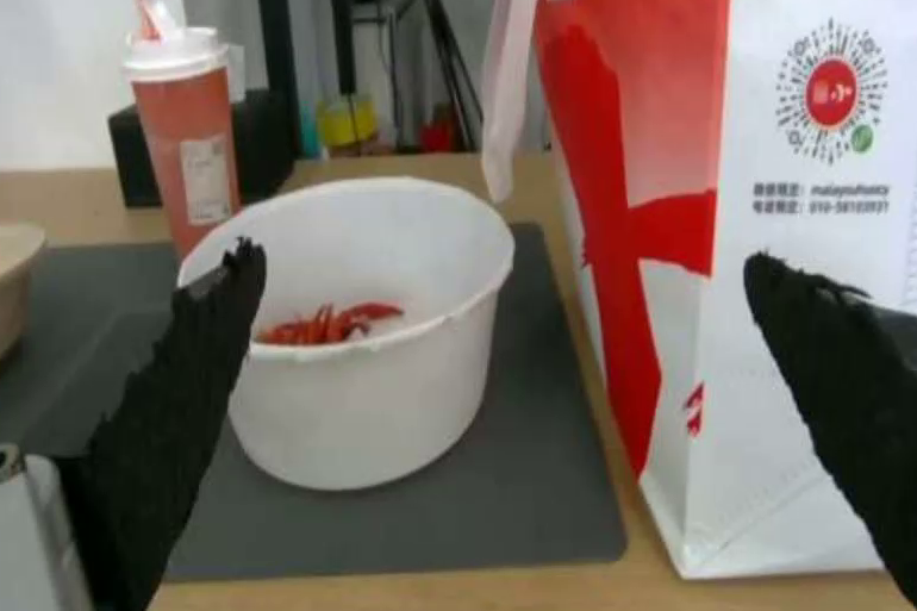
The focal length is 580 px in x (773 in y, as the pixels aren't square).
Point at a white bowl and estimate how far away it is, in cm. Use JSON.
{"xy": [359, 412], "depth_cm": 33.7}
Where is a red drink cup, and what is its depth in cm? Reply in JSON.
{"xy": [175, 73], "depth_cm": 46.9}
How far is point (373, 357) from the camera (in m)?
0.321
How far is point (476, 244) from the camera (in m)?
0.461
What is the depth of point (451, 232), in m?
0.489
